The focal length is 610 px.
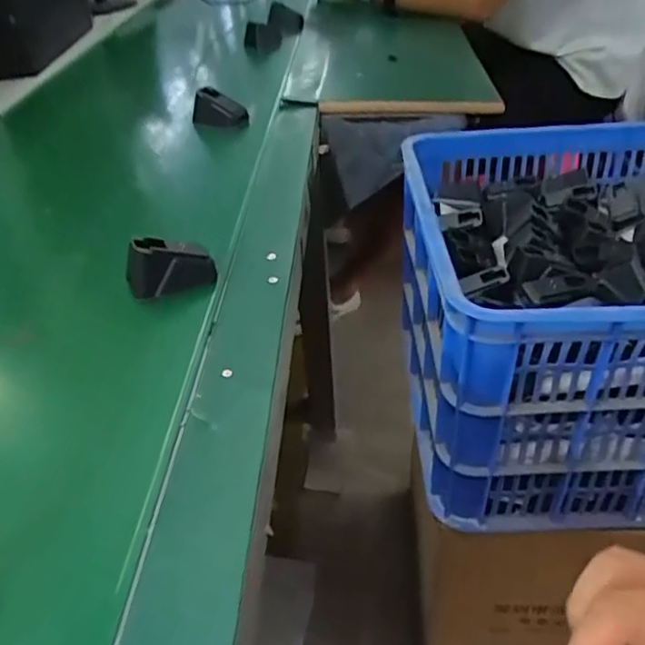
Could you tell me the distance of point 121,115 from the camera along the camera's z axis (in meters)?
1.56

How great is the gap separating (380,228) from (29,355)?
0.94 metres

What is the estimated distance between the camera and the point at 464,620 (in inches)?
32.46

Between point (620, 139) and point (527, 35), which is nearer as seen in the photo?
point (620, 139)

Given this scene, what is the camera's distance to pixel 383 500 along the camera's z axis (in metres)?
1.15

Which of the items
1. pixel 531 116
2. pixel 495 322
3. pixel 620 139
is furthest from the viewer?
pixel 531 116

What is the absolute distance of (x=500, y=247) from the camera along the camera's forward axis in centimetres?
69.7

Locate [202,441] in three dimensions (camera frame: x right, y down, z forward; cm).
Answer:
(-7.3, 7.3, 37.0)

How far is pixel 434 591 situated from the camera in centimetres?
84.4

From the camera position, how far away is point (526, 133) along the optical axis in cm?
78.4

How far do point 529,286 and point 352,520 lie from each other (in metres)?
0.68

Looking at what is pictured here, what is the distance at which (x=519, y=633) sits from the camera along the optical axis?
79.5cm

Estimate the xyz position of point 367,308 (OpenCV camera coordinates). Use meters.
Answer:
(0.118, -0.037, 1.594)

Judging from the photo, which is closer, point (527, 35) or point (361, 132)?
point (361, 132)

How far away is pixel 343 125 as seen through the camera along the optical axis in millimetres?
847

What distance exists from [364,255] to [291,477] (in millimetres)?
763

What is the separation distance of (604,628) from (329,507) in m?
0.92

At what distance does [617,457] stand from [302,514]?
0.64m

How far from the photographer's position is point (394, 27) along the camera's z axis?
4.251 feet

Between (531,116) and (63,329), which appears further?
(531,116)

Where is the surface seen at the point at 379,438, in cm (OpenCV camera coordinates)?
(11.6, 23.7, 124.2)

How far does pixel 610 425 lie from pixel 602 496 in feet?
0.35

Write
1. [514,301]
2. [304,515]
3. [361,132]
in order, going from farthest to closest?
1. [304,515]
2. [361,132]
3. [514,301]
